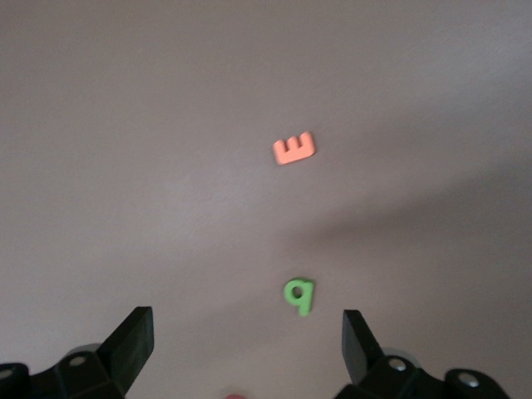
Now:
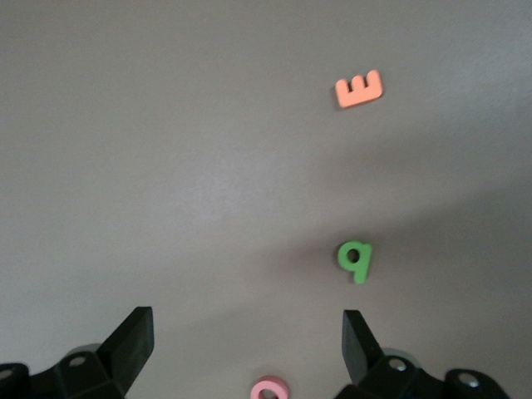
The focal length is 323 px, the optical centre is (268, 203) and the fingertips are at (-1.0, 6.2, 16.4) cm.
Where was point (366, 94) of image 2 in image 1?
[301, 153]
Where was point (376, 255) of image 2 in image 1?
[317, 291]
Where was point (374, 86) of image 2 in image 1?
[307, 146]
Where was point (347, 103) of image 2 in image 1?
[284, 161]
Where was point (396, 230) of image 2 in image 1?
[333, 269]
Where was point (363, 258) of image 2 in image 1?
[306, 294]
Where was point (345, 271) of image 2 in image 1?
[291, 305]
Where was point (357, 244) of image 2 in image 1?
[300, 282]
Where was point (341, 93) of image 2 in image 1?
[279, 152]
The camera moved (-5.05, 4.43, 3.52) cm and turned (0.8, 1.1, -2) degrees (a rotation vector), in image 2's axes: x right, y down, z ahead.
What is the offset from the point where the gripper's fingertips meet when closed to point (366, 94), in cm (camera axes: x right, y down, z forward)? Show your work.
Match in image 1: (301, 153)
Lens distortion: small
Without the rotation = (301, 153) rotated by (-0.8, -1.1, 2) degrees = (296, 159)
Shift in x = 296 - 366 = -70 px
Pixels from centre = 296 - 268 = 28 px
Depth = (focal length * move right - pixels from centre * move ahead) / shift = (323 * (-5.05) - 28 * 3.52) / (-70) = (-1631.15 - 98.56) / (-70) = -1729.71 / (-70) = 24.7 cm
Right of the camera = (x - centre x) * depth / focal length = (366 - 268) * 24.7 / 323 = 7.5 cm
Down from the camera = (y - centre y) * depth / focal length = (94 - 203) * 24.7 / 323 = -8.3 cm
Offset = (right, down, depth) - fingertips = (7.5, -8.3, 24.7) - (-1.0, 6.2, 16.4) = (8.5, -14.5, 8.3) cm
Would closing now pinch that exact spot? no
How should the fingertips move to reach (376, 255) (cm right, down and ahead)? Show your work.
Match in image 1: (317, 291)
Lens distortion: small
Without the rotation = (317, 291) rotated by (-0.8, -1.1, 2) degrees = (308, 297)
Shift in x = 308 - 376 = -68 px
Pixels from centre = 308 - 268 = 40 px
Depth = (focal length * move right - pixels from centre * move ahead) / shift = (323 * (-5.05) - 40 * 3.52) / (-68) = (-1631.15 - 140.8) / (-68) = -1771.95 / (-68) = 26.1 cm
Right of the camera = (x - centre x) * depth / focal length = (376 - 268) * 26.1 / 323 = 8.7 cm
Down from the camera = (y - centre y) * depth / focal length = (255 - 203) * 26.1 / 323 = 4.2 cm
Offset = (right, down, depth) - fingertips = (8.7, 4.2, 26.1) - (-1.0, 6.2, 16.4) = (9.7, -2.0, 9.7) cm
Would closing now pinch that exact spot? no
